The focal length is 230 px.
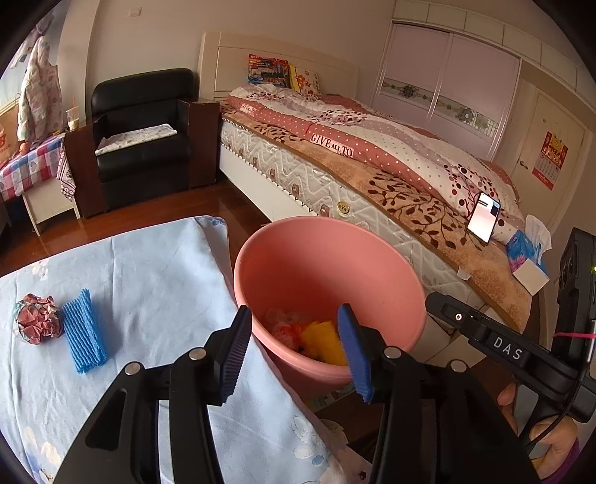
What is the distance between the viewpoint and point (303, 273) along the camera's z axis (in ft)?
1.196

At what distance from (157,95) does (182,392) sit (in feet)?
5.974

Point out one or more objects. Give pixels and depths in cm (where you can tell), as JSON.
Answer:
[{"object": "tissue box", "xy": [529, 260]}, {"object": "blue-clothed table", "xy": [149, 260], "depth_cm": 24.9}, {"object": "black armchair", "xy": [144, 162], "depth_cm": 95.5}, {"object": "pink bucket", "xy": [391, 268], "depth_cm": 30.3}, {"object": "crumpled reddish paper ball", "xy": [37, 324]}, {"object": "bed", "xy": [372, 164], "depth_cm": 60.7}]

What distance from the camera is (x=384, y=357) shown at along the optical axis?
74mm

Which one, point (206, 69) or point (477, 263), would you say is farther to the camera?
point (206, 69)

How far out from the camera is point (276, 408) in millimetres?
157

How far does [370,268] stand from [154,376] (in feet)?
1.031

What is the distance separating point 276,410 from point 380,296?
22.7 cm

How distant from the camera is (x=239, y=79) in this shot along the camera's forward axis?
1411 mm

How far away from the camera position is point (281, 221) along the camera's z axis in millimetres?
299

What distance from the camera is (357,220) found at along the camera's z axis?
0.634m

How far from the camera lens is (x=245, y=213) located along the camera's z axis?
1.211 meters

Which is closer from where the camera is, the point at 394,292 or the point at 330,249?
the point at 394,292

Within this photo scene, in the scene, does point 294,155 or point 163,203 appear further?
point 163,203

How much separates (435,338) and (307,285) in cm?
41.5

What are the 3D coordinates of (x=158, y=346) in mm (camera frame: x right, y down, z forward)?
(-135, 90, 180)

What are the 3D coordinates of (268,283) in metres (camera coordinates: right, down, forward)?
(-0.040, 0.042, 0.314)

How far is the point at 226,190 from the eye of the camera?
134.1 cm
